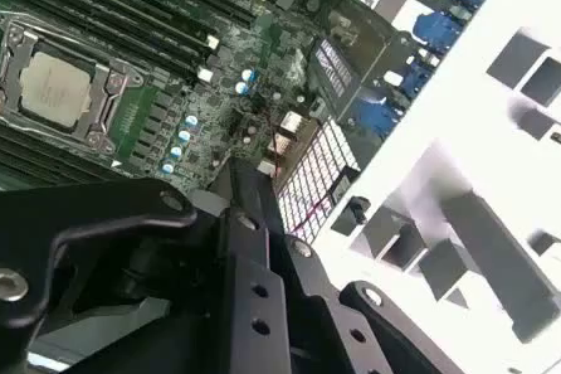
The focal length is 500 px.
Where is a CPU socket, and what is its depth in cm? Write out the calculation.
Location: (57, 88)
Edge pixels: (36, 132), (74, 34)
Apparent size = √((74 − 36)² + (132 − 34)²) = 105 px
Physical size ≈ 7.5 cm
Distance = focal length × physical size ÷ apparent size = 500 × 7.5 ÷ 105 = 35.7 cm
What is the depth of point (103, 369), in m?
0.073
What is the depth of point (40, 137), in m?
0.362
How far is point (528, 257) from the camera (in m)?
0.319
